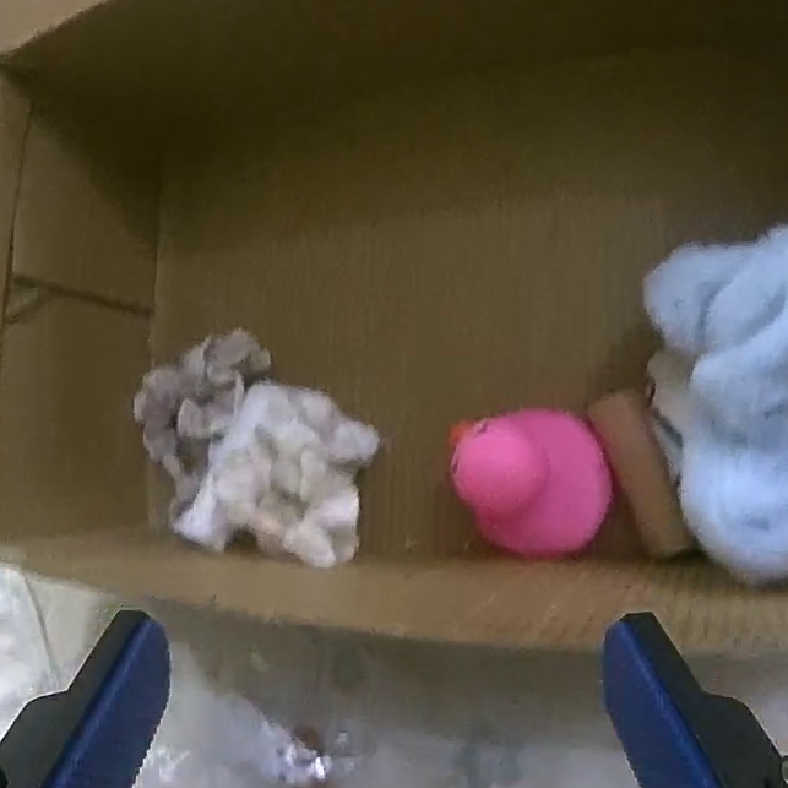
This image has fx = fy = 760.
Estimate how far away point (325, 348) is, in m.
0.28
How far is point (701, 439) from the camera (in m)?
0.17
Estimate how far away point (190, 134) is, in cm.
30.9
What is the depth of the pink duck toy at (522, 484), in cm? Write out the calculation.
Physical size ≈ 4.7 cm
Edges: (452, 484), (612, 484)
Apparent size = 612 - 452 = 160 px
Depth = focal length × physical size / apparent size = 760 × 4.7 / 160 = 22.3 cm
